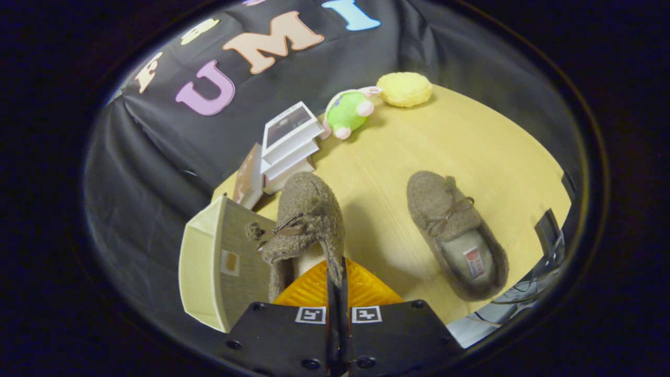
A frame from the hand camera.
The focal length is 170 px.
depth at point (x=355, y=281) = 0.107 meters
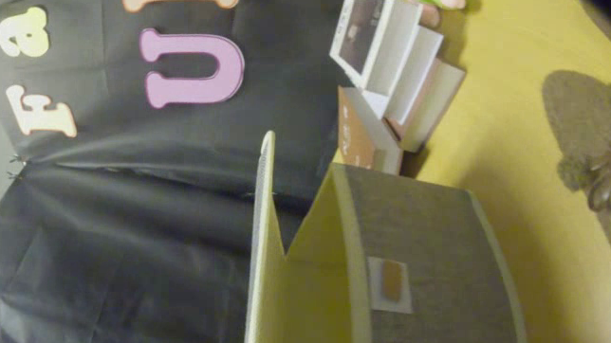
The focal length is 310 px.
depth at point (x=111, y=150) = 1.008 meters
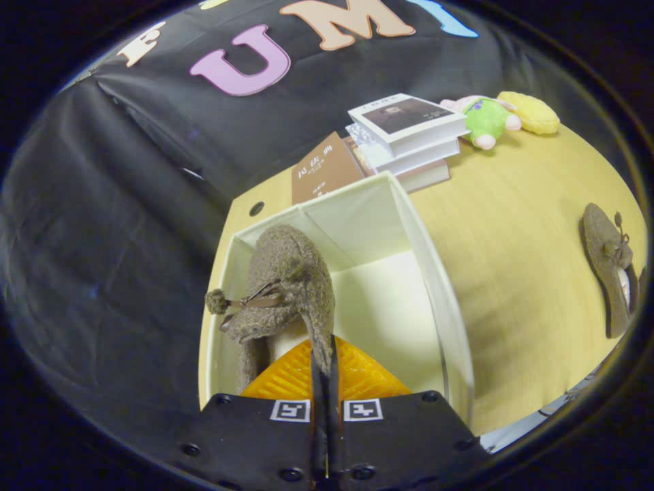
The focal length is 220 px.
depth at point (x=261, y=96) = 0.559 meters
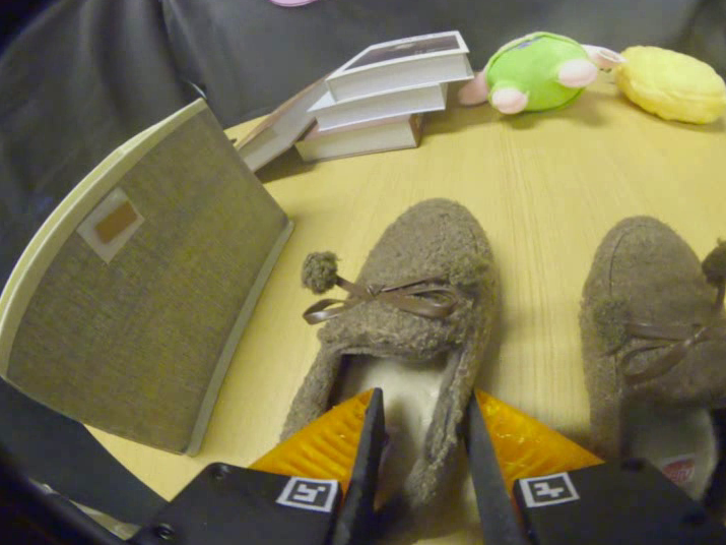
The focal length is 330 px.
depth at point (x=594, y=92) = 0.328 meters
